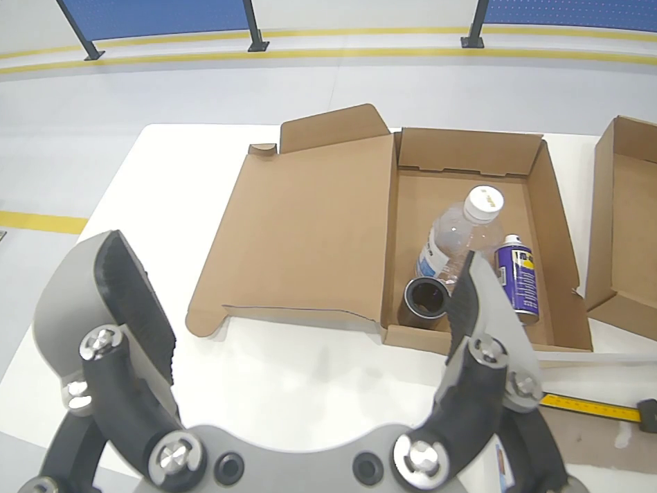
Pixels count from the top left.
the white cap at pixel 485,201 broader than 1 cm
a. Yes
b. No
a
